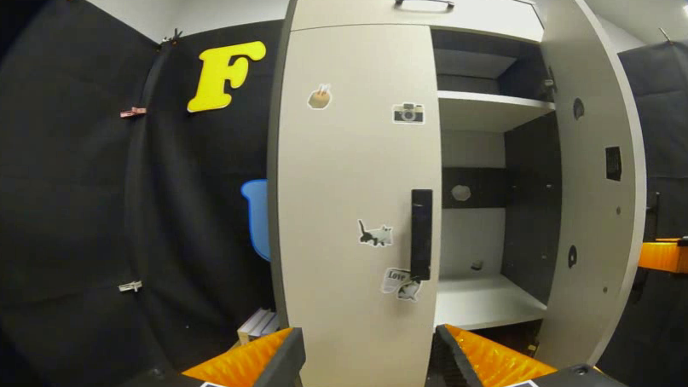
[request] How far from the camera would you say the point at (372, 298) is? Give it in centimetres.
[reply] 41.0
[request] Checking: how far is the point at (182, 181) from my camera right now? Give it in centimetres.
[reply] 82.7
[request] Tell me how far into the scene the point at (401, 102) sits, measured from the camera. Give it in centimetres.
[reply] 39.6
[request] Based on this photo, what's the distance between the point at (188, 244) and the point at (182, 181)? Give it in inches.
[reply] 9.8
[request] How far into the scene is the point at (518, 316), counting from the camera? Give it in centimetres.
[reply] 39.2
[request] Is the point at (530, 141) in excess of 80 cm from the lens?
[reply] No.
